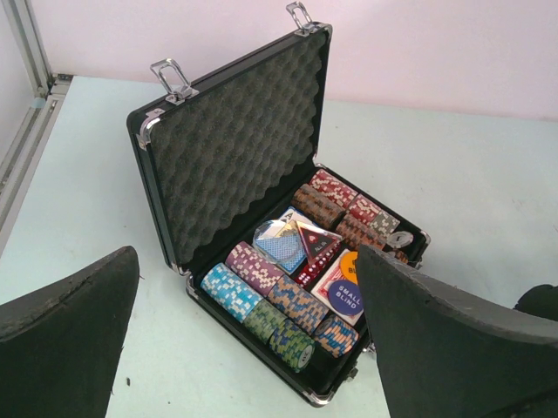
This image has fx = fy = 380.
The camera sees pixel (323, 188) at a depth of 0.566 m.
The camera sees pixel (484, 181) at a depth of 0.718 m.
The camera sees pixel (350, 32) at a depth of 0.683 m.
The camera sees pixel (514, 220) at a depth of 0.671 m.
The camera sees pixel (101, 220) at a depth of 0.500 m.
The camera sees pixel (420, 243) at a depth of 0.544 m.
